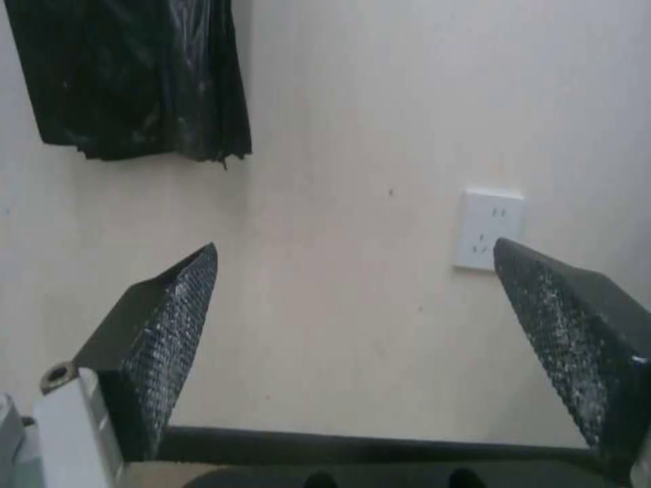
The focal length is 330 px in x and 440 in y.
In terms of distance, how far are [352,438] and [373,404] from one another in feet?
0.23

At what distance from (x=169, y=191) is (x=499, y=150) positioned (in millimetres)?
474

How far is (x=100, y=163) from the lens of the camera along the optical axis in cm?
46.7

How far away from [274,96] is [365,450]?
47.7 centimetres

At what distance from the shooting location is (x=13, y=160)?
462 mm

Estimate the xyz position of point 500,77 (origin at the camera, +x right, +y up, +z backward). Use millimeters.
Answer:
(233, 167, -438)

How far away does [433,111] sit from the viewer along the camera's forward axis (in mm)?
446

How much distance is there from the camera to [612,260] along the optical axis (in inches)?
20.10

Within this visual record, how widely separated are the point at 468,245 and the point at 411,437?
283 mm

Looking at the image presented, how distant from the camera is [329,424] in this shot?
575 mm

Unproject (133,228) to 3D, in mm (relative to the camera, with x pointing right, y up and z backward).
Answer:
(-289, 17, -491)

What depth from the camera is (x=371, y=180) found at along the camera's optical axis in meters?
0.47

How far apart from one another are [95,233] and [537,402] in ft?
2.49

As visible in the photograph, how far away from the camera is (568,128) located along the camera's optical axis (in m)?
0.46

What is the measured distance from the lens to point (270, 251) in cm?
50.2

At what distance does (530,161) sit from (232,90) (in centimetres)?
41.0

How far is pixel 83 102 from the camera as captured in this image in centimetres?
40.4

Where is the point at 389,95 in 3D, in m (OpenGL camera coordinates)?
(0.084, 0.149, -0.440)
